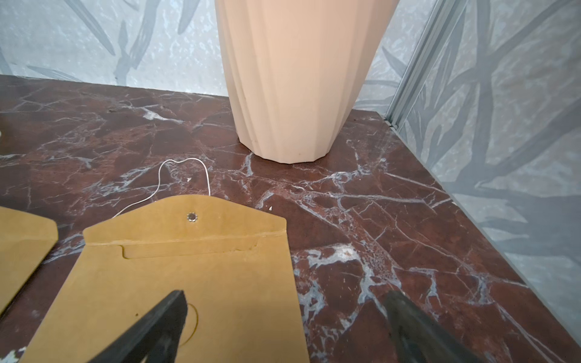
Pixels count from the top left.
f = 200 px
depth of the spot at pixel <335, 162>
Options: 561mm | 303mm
303mm
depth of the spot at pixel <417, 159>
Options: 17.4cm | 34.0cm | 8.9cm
34.0cm
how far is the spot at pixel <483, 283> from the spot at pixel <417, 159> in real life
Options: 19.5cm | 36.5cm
19.5cm
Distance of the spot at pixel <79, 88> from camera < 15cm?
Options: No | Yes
No
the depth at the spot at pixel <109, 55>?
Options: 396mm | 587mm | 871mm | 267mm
396mm
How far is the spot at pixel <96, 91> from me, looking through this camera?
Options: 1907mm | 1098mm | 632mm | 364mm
364mm
